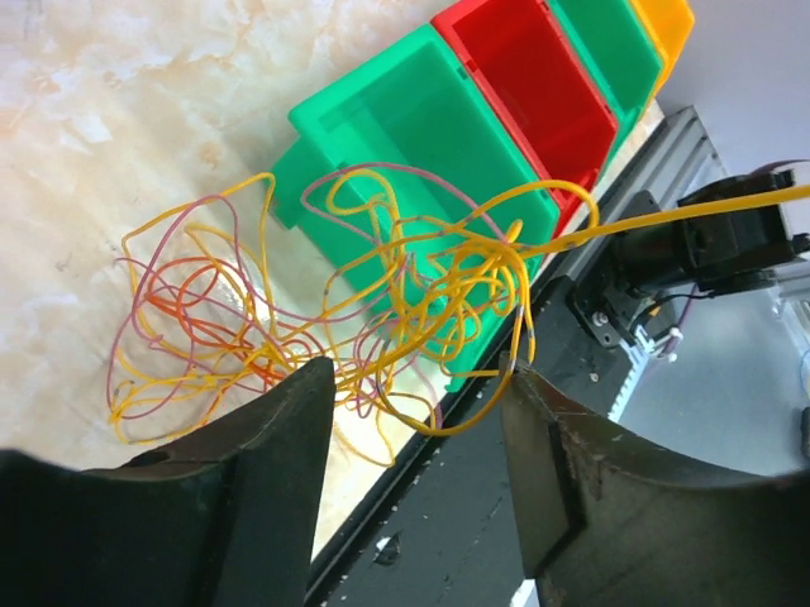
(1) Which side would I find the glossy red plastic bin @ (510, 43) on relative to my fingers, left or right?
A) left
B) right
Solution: B) right
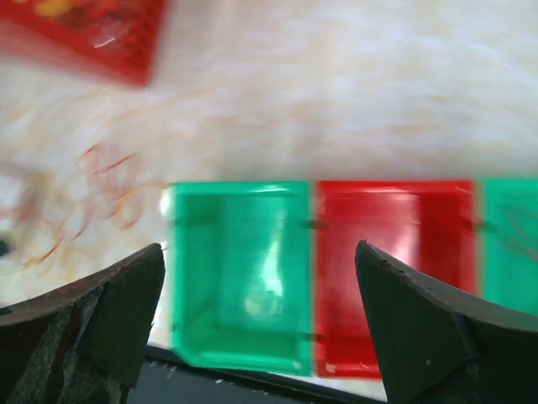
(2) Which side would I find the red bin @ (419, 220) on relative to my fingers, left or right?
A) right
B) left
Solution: A) right
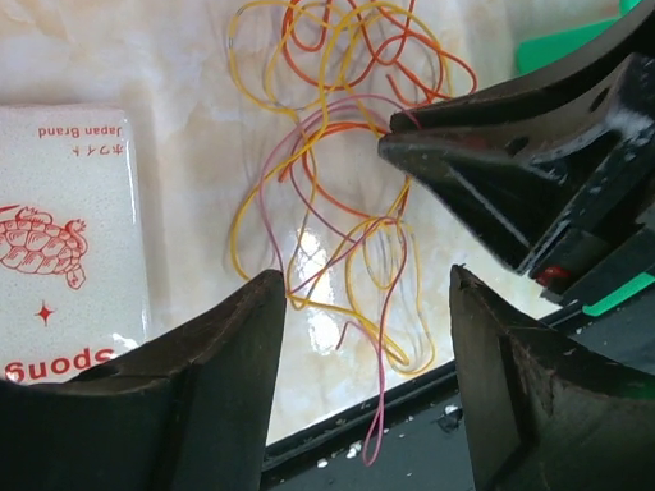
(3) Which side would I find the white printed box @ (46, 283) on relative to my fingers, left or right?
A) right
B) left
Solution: B) left
